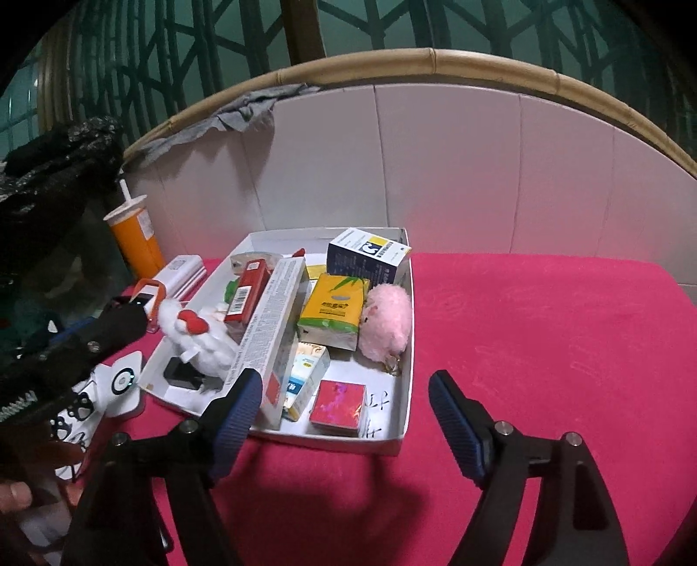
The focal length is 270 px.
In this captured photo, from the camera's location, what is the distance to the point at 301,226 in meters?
0.400

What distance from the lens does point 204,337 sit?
19.2cm

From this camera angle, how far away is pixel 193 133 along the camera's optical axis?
31.3cm

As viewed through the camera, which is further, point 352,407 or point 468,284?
point 468,284

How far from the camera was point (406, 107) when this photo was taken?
26.8 centimetres

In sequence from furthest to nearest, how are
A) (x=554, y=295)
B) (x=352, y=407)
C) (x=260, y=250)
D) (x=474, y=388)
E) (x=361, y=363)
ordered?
(x=260, y=250)
(x=554, y=295)
(x=361, y=363)
(x=474, y=388)
(x=352, y=407)

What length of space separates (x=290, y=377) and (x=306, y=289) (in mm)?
98

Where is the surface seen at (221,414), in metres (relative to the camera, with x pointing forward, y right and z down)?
(0.078, -0.042, 0.038)

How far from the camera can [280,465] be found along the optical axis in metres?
0.179

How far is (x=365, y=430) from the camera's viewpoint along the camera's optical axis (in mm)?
191

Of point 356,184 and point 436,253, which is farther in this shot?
point 436,253

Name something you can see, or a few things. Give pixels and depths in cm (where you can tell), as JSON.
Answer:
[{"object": "yellow tissue pack", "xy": [333, 311], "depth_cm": 23.2}, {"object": "long box", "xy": [274, 318], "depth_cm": 20.5}, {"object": "red cloth", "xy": [544, 348], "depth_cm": 22.0}, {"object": "pink fluffy toy", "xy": [388, 322], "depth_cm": 21.1}, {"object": "white tray", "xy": [402, 439]}]

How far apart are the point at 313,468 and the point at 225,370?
0.105 metres

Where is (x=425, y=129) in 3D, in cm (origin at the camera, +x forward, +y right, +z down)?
(28.2, 10.4, -22.0)

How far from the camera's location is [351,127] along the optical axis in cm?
29.7

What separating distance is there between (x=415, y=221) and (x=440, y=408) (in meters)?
0.318

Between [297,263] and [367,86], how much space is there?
0.246m

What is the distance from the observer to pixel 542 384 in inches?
7.54
